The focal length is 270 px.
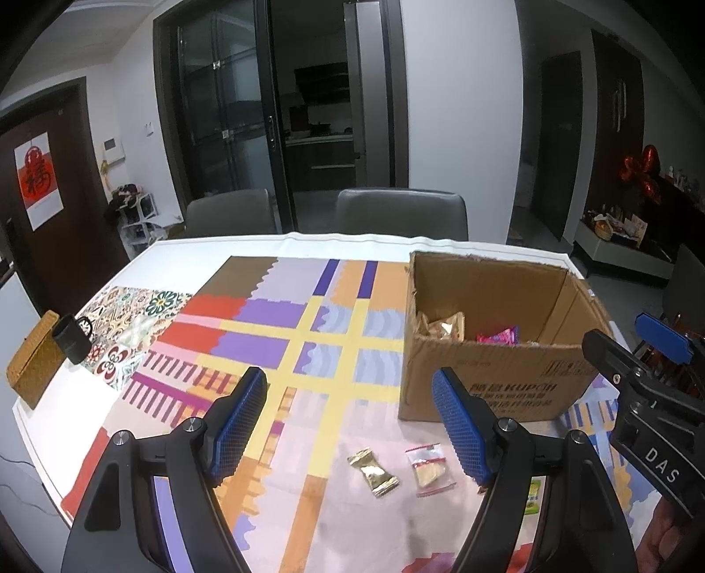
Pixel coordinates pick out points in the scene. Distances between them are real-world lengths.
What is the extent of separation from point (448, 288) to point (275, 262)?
1.411 feet

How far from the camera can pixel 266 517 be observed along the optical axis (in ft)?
0.699

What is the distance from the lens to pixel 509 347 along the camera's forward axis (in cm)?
19.3

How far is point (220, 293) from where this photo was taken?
1.794ft

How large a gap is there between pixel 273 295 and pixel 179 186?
1648mm

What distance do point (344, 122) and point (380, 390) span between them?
351.0 centimetres

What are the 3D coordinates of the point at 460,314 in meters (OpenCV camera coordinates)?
(0.154, 0.020, 0.354)

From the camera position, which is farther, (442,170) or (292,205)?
(292,205)

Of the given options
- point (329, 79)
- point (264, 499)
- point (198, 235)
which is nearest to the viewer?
point (264, 499)

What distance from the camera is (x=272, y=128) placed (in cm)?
127.5

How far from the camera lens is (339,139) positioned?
2.809 meters

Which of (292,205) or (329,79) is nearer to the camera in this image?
(292,205)

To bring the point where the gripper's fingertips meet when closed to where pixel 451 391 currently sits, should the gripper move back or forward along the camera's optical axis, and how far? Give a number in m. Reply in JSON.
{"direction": "back", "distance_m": 0.034}

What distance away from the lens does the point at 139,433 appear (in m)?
0.280

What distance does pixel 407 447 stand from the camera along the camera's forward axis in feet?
0.907

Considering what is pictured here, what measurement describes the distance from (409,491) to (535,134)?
3.800 meters

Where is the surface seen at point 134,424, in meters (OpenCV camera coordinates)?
(-0.336, 0.195, 0.291)

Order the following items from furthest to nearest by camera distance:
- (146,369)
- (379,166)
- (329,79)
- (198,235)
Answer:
1. (329,79)
2. (379,166)
3. (198,235)
4. (146,369)

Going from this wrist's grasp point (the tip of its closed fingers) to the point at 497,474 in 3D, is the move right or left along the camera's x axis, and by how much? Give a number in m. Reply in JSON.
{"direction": "right", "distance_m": 0.042}

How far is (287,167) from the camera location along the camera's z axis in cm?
148.9

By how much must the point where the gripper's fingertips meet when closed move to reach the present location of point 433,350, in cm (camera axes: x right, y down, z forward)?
(6.9, 0.6, 8.1)

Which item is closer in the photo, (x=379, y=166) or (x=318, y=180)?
(x=379, y=166)

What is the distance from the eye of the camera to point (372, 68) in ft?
3.398

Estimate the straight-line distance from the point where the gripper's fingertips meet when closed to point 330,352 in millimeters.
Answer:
275

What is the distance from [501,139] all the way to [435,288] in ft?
3.967

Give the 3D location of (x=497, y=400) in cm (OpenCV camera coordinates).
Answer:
(15.8, 10.7, 24.3)

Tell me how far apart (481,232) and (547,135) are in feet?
7.667
